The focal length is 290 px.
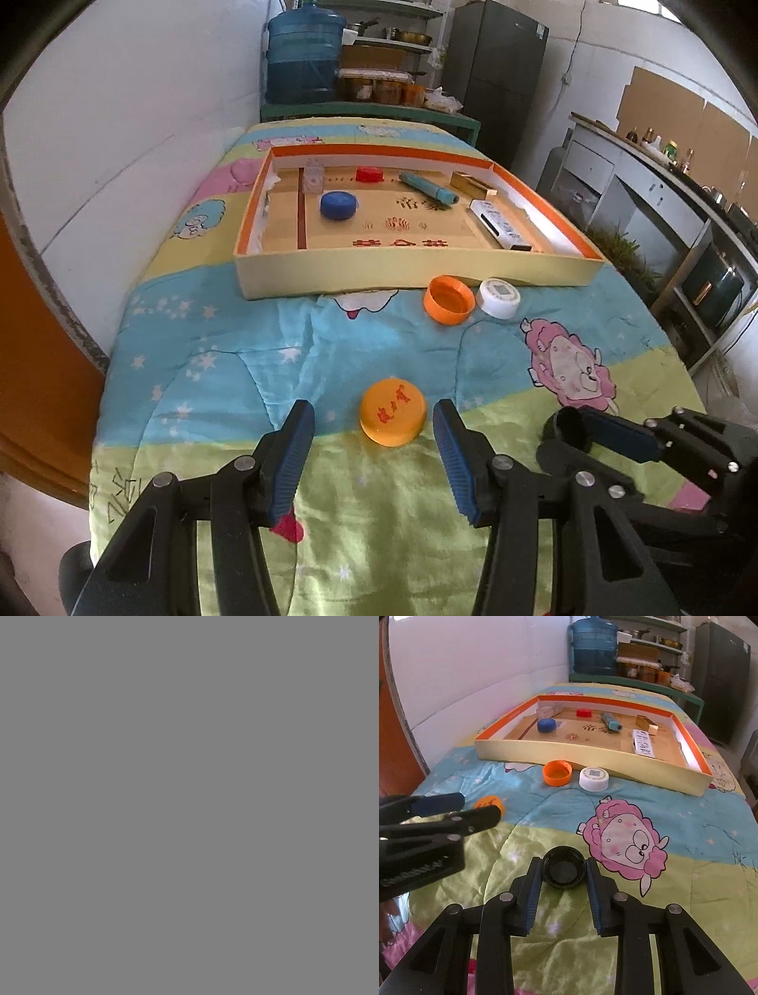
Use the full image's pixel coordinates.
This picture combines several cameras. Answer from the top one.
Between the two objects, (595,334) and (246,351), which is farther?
(595,334)

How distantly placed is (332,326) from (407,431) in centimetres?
7.1

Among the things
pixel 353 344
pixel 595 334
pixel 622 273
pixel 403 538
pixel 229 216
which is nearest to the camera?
pixel 403 538

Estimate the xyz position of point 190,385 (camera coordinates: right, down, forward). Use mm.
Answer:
(-94, 28, 125)

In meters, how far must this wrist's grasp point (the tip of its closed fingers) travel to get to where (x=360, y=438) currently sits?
0.016

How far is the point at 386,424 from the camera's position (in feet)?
0.390

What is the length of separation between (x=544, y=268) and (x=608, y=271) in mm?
167

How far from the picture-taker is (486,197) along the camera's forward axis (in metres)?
0.286

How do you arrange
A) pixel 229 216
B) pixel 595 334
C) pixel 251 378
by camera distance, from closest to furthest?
pixel 251 378 < pixel 595 334 < pixel 229 216

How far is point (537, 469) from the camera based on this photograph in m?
0.118

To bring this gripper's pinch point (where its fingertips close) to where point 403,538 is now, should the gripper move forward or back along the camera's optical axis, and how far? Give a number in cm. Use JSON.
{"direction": "back", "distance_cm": 3.4}

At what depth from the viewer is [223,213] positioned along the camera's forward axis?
0.231m

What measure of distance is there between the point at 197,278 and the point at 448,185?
29.2 cm

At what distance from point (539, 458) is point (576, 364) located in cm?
8.3

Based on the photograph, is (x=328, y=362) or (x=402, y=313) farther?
(x=402, y=313)

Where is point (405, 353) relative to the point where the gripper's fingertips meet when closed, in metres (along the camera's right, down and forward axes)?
(0.017, -0.023, 0.025)

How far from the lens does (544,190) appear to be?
4.748 feet

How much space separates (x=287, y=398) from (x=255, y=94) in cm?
94.5

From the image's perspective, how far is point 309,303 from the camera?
0.165 metres

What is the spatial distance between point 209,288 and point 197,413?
8.8 cm

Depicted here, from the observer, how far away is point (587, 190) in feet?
3.562

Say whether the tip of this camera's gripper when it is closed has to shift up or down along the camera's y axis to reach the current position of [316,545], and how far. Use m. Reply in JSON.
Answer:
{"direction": "down", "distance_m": 0.050}

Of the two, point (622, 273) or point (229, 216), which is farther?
point (622, 273)

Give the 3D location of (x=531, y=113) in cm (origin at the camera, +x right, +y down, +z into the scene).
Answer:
(123.6, -173.2, 157.9)

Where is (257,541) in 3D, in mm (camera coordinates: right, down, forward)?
(-28, 49, 51)

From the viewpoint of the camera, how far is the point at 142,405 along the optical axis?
11.2cm

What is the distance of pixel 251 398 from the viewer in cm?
12.7
